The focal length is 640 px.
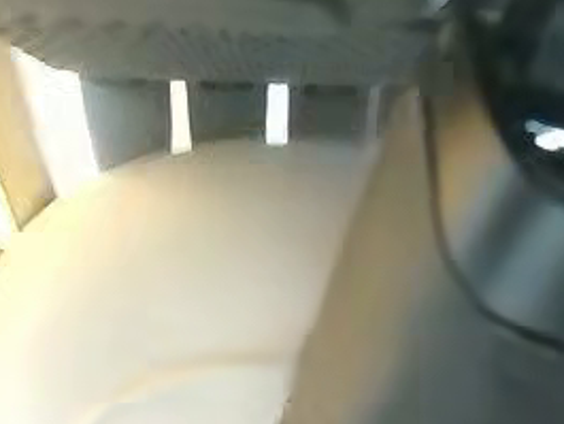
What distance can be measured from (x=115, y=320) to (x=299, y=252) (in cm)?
3.4

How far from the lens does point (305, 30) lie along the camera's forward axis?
0.225 feet

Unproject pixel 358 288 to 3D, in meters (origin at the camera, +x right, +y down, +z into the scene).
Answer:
(0.010, 0.010, 0.085)

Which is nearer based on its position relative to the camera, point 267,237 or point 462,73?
point 462,73

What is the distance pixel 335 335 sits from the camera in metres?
0.091

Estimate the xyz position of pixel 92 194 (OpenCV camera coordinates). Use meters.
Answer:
(-0.033, -0.003, 0.115)

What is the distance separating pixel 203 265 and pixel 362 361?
0.115 ft

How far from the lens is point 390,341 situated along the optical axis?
0.077 meters

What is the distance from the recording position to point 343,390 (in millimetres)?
88

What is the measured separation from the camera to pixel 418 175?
2.73 inches

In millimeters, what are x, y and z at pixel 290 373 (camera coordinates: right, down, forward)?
(1, 26, 102)

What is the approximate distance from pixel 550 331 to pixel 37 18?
6.2cm

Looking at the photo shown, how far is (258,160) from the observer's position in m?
0.109

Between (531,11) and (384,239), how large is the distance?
0.029m

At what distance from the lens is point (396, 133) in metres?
0.074

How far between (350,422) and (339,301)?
17 mm

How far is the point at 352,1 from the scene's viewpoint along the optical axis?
0.210 ft

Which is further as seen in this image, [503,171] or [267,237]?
[267,237]

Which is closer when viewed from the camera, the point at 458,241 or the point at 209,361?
the point at 458,241

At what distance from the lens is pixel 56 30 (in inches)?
2.98

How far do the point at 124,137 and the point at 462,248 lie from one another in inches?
2.52
